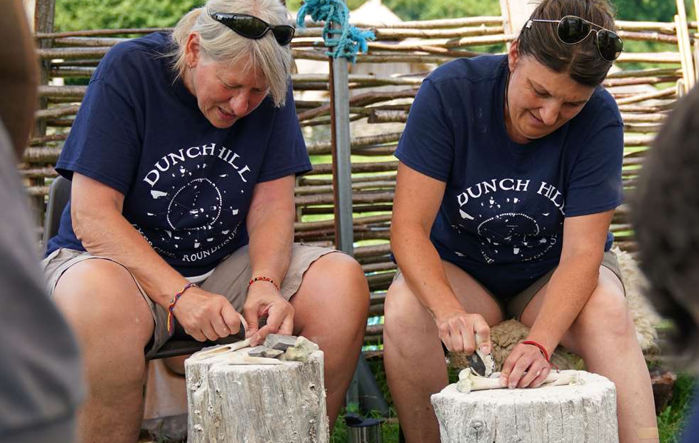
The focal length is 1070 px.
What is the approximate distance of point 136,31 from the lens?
15.2 ft

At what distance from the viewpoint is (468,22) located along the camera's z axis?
5.46 m

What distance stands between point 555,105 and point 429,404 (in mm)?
955

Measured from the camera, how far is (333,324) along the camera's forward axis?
3.21 m

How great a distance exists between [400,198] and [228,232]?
58 centimetres

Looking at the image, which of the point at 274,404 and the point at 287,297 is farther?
the point at 287,297

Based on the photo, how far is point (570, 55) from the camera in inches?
115

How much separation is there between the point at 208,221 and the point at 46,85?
200cm

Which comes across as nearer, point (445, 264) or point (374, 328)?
point (445, 264)

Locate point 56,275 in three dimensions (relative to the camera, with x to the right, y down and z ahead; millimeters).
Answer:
(-826, 155, 3083)

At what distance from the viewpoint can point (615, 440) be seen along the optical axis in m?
2.68

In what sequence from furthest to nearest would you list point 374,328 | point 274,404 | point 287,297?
point 374,328, point 287,297, point 274,404

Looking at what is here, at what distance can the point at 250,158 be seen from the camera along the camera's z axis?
337 cm

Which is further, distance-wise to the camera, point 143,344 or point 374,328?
point 374,328

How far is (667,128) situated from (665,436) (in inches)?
126

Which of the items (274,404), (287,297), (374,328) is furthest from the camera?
(374,328)

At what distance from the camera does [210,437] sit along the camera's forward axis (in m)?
2.79

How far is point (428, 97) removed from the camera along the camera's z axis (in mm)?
3236

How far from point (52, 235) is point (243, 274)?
2.42ft

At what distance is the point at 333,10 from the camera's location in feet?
12.6

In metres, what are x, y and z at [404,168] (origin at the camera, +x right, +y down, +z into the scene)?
(0.17, -0.16, 3.25)

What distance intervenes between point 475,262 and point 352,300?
1.38 feet

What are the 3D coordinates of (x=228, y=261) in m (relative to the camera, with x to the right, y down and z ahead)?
(-0.39, 0.13, 3.44)
